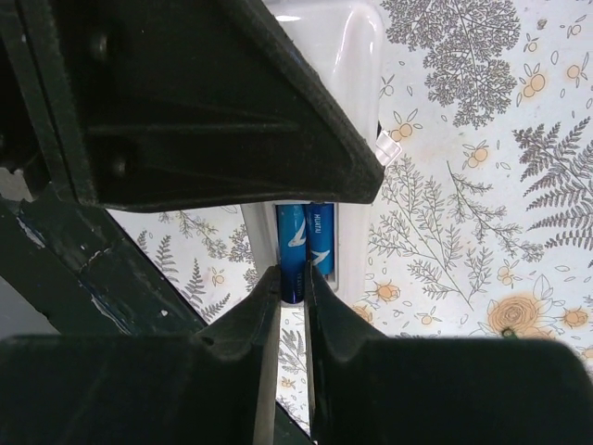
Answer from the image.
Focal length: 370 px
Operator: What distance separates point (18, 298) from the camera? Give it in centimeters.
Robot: 32.7 cm.
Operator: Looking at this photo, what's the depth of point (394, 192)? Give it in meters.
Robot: 0.285 m.
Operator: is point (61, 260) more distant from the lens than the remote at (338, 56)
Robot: Yes.
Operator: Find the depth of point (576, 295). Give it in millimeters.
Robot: 314 mm.
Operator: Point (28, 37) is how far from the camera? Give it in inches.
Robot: 2.5 in.
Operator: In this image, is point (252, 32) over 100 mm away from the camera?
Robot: No.
